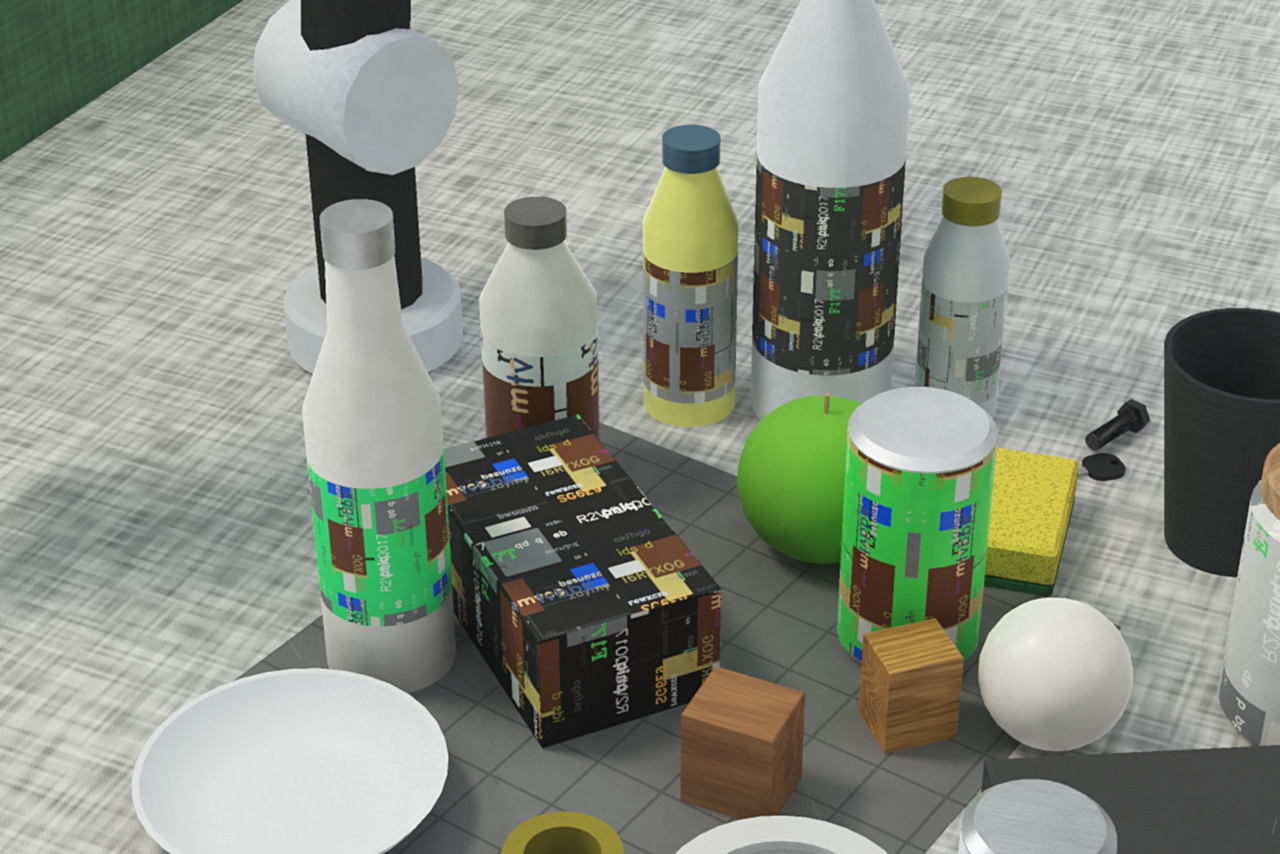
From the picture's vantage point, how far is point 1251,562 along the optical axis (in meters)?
0.99

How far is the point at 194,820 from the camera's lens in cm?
98.3

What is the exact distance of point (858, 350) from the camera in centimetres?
121.0

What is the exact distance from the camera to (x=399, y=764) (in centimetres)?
100.7

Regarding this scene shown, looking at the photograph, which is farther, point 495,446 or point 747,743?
point 495,446

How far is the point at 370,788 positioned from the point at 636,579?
0.484ft

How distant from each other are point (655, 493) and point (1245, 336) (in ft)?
1.00

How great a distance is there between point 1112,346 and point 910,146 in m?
0.27

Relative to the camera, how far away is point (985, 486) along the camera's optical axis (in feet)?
3.35

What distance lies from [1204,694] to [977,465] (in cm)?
16.1

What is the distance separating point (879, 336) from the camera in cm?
121.5

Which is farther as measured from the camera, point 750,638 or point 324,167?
point 324,167

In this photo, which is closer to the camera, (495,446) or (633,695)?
(633,695)

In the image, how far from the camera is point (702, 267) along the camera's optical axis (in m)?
1.19

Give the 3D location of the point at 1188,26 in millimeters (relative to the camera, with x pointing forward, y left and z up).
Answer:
(1686, -398, 290)

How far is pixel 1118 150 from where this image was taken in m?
1.52

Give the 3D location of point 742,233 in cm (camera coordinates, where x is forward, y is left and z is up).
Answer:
(142.8, -6.3, 11.9)
